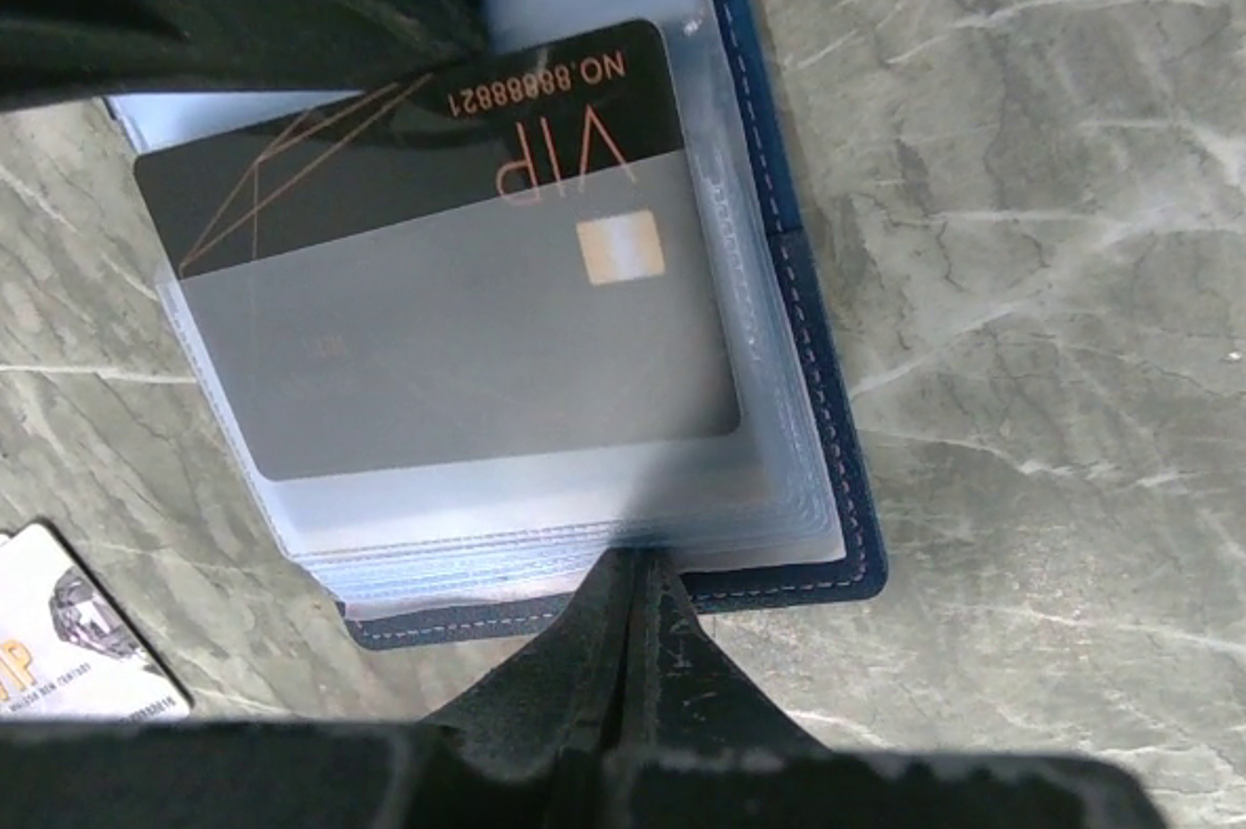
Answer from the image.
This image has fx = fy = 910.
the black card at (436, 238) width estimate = 5.4 centimeters
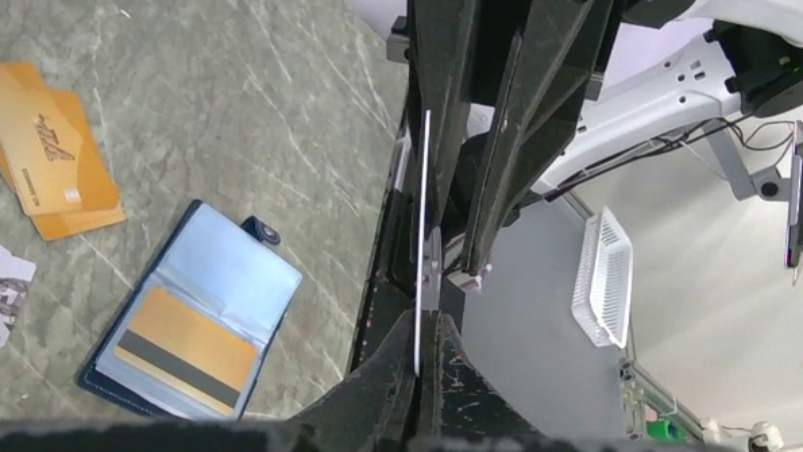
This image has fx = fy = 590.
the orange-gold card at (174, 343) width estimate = 5.1 centimeters
